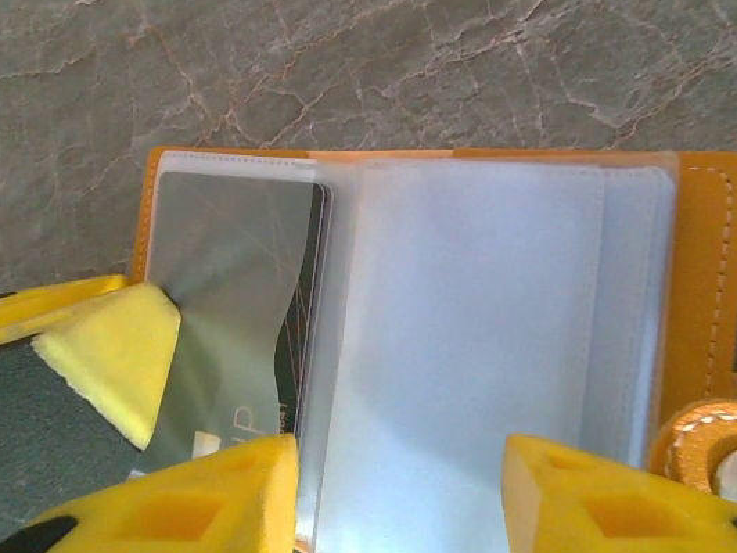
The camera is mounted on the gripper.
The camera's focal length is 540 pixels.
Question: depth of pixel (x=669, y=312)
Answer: 9.6 cm

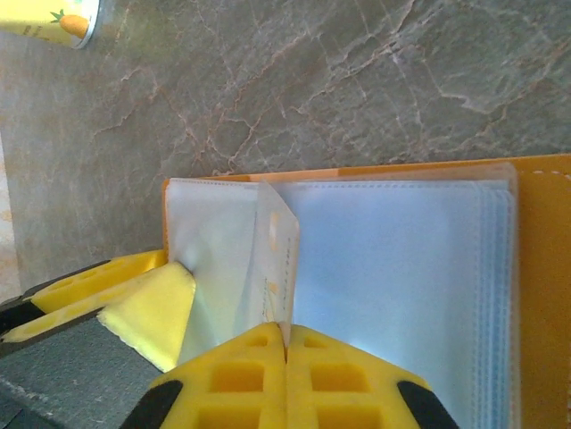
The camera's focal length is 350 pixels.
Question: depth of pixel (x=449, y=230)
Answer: 8.5 cm

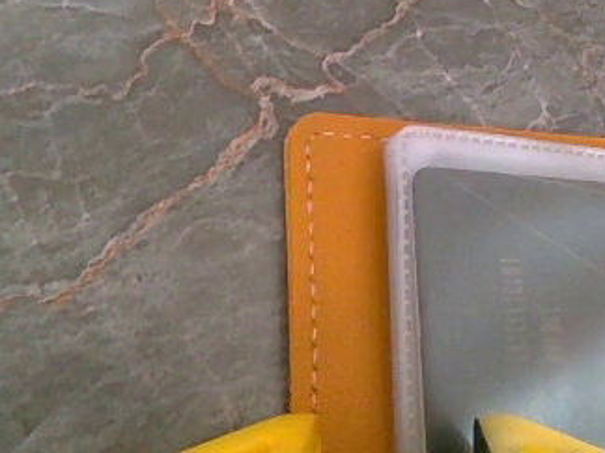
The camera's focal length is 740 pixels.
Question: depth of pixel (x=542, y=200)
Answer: 11.4 cm

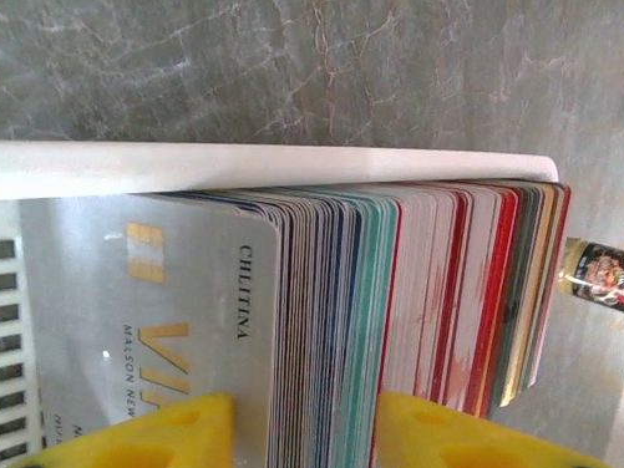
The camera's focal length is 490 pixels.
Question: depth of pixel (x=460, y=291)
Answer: 13.7 cm

